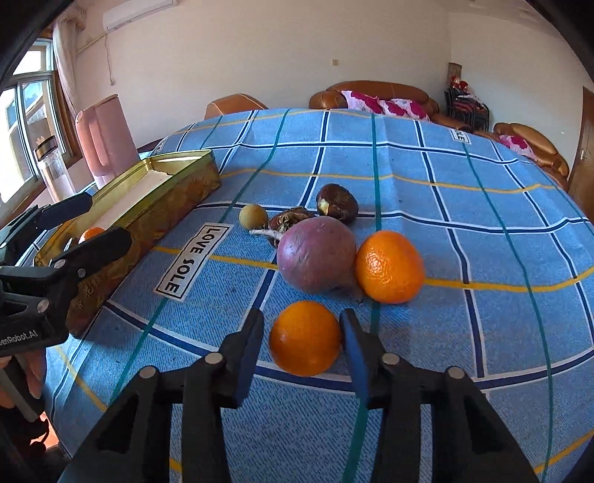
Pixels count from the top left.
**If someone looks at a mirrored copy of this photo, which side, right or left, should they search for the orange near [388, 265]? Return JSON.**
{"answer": "left"}

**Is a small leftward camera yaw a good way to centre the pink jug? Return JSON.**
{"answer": "yes"}

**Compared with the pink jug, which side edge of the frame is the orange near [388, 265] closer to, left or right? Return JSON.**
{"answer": "right"}

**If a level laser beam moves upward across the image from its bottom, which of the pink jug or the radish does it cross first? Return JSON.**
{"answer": "the radish"}

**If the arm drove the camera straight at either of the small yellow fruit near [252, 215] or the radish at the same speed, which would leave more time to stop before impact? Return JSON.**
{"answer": "the small yellow fruit"}

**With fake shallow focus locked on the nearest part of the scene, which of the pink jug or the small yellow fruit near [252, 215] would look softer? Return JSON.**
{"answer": "the pink jug"}

